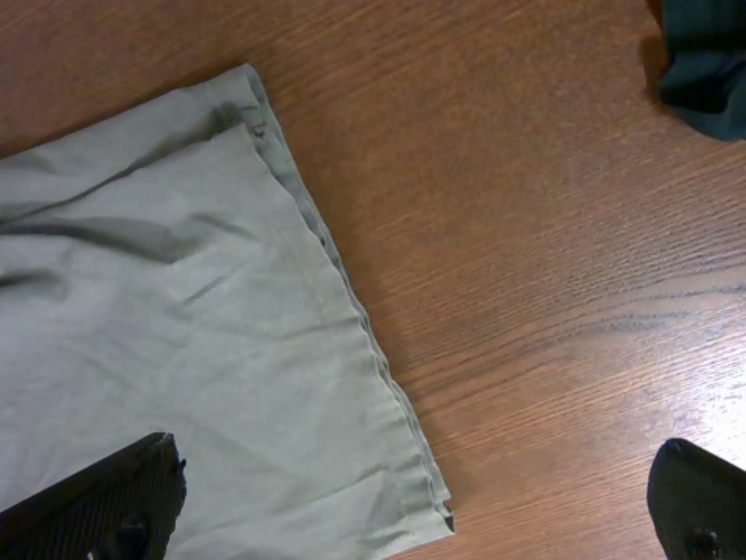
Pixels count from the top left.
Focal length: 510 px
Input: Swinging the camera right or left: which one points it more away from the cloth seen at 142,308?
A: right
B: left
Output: A
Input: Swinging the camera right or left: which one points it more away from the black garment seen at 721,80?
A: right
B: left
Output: B
